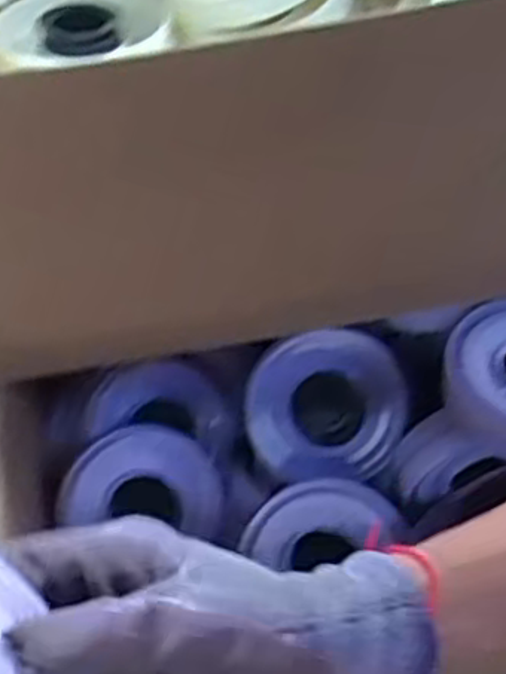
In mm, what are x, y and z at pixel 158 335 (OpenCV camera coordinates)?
(-65, -1, 682)

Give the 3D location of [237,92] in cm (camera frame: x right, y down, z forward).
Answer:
(-0.8, -13.1, 54.6)

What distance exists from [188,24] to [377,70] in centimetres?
21.9

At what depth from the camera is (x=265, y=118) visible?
563mm

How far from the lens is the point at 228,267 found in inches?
25.36

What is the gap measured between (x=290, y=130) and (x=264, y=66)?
47 mm

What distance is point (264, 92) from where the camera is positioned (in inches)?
21.66

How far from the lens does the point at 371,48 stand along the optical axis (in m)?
0.543

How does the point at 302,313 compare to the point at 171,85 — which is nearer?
the point at 171,85

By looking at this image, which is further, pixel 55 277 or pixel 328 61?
pixel 55 277

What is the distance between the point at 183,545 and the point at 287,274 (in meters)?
0.354

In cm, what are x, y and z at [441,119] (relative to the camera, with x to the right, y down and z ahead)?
(11.1, -12.7, 59.5)

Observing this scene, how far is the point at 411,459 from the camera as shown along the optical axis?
0.782 m

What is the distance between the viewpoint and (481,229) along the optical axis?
673mm

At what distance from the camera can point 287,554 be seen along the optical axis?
75.4 centimetres

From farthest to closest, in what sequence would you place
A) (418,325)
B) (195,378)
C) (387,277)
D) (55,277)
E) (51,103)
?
(195,378) > (418,325) > (387,277) > (55,277) > (51,103)

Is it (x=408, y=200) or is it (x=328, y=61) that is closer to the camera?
(x=328, y=61)

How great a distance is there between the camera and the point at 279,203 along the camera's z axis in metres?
0.614

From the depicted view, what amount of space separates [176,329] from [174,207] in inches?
4.33

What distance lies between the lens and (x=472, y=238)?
0.676 metres

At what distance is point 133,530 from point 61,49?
47.3 cm

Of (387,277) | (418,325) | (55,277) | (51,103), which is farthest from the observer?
(418,325)

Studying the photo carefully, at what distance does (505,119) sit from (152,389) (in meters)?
0.404
